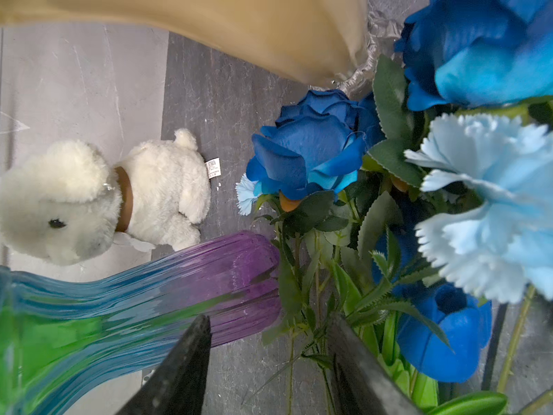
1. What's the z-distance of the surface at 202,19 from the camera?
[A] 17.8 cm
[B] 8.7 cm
B
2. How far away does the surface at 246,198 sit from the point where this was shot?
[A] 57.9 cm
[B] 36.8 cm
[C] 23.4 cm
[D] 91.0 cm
C
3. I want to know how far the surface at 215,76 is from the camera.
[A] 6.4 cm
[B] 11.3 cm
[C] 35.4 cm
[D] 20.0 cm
C
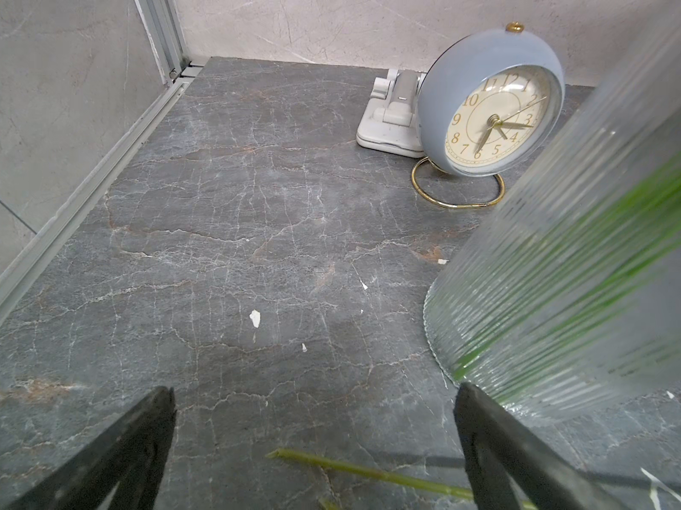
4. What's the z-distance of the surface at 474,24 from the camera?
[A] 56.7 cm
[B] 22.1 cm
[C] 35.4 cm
C
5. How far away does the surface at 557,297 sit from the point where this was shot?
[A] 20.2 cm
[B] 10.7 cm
B
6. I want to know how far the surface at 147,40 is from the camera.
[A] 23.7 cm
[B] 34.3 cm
B
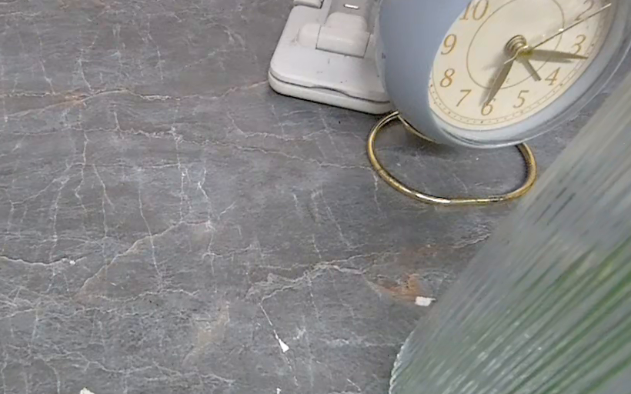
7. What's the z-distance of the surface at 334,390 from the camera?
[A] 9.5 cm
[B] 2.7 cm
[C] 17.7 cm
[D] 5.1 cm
C
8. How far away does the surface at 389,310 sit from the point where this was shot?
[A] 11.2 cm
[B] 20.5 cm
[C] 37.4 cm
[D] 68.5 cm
B
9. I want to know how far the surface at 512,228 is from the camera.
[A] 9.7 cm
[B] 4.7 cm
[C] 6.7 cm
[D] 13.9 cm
D
